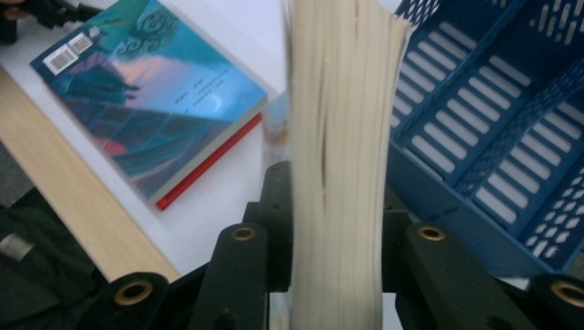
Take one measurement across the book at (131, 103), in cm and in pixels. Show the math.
Physical size ≈ 16.9 cm
Opposite edges: (92, 140), (203, 38)
Apparent size = √((203 - 92)² + (140 - 38)²) = 151 px
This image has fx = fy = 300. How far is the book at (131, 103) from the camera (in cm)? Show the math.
Depth = focal length · physical size / apparent size = 300 · 16.9 / 151 = 33.6 cm
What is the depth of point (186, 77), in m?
0.339
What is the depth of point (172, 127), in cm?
32.0
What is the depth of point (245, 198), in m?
0.342
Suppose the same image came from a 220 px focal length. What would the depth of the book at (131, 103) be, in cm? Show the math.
Depth = focal length · physical size / apparent size = 220 · 16.9 / 151 = 24.6 cm
